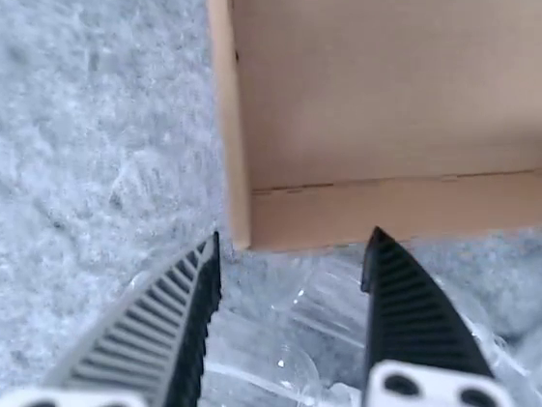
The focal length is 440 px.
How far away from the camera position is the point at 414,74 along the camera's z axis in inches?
6.03

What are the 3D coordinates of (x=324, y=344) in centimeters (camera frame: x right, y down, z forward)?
(2.5, 6.5, 20.3)

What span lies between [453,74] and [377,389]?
11.8cm

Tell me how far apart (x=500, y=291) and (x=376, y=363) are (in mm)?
132

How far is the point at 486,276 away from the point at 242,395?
12.7 cm

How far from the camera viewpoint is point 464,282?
0.190 metres

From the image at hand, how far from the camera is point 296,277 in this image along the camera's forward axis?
18.8cm

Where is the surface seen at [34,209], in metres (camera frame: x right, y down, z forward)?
(-0.096, 0.002, 0.178)

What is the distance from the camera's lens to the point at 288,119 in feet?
0.524

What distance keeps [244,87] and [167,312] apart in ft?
0.294

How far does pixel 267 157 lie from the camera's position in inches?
6.51

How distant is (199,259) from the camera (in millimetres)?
116

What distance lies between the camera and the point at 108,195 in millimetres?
175

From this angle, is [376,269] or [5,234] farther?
[5,234]

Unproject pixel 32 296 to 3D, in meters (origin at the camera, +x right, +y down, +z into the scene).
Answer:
(-0.106, 0.041, 0.195)

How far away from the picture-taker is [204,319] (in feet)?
0.356

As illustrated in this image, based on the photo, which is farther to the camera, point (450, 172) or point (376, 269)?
point (450, 172)

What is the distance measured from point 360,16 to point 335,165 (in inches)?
2.08

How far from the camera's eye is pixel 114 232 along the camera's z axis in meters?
0.181

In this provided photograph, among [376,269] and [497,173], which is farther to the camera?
[497,173]

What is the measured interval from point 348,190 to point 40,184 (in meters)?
0.122
